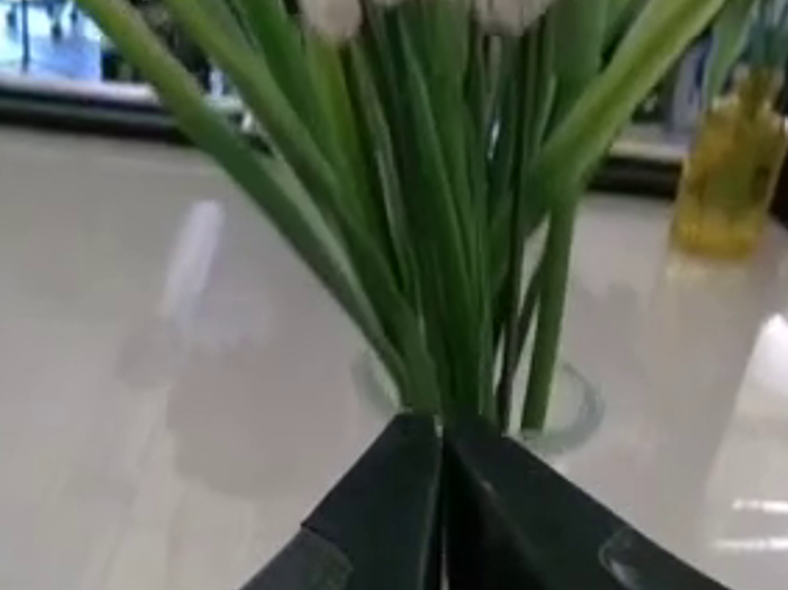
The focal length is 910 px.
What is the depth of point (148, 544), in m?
0.351
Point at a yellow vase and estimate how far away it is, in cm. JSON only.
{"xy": [725, 179], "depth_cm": 65.4}
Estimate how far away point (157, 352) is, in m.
0.492
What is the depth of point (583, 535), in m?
0.073
